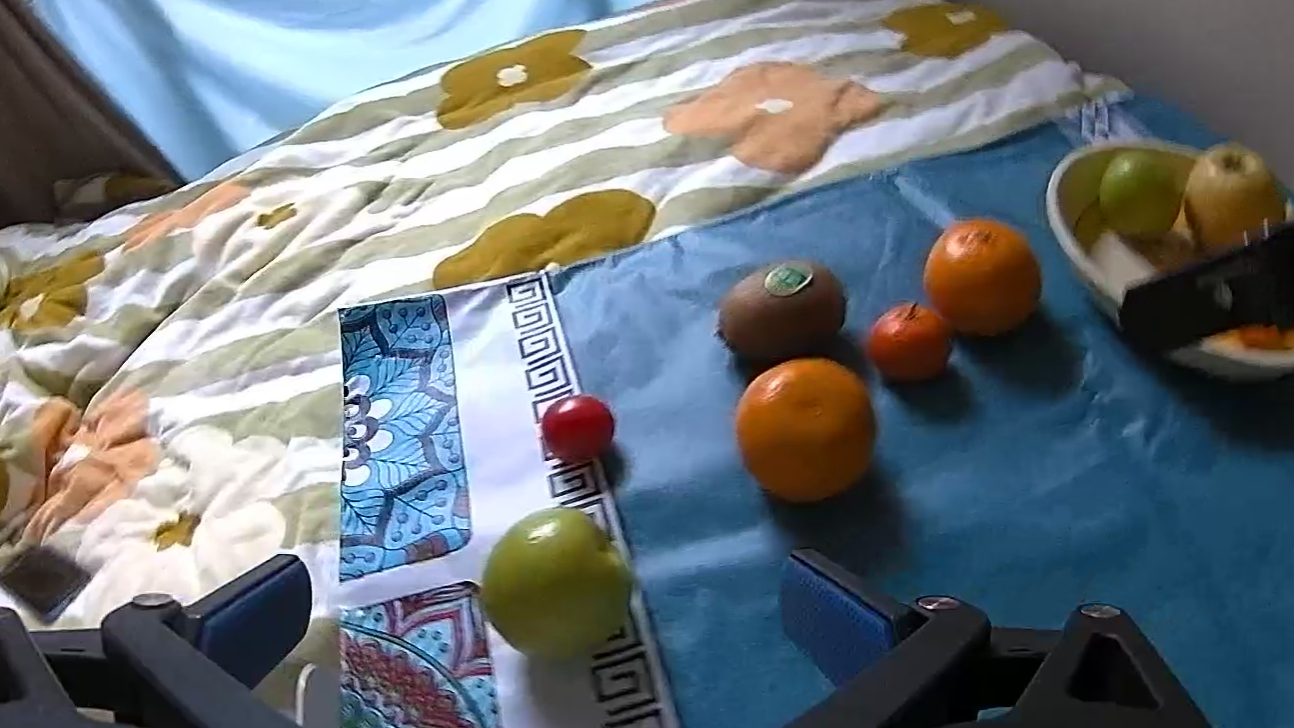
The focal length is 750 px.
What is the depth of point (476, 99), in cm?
116.9
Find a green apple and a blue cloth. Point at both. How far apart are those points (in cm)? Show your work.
Green apple: at (554, 589), depth ≈ 25.5 cm
Blue cloth: at (1069, 467), depth ≈ 26.4 cm
Gap across the image ≈ 22.7 cm
Depth gap = 26.4 − 25.5 = 0.9 cm
Total distance = √(gap across the image² + depth gap²) = √(22.7² + 0.9²) = 22.7 cm
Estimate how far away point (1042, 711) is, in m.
0.06
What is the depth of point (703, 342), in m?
0.38
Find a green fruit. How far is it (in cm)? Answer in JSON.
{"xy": [1142, 192], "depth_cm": 30.9}
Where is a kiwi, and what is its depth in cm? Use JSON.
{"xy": [786, 309], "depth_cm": 33.9}
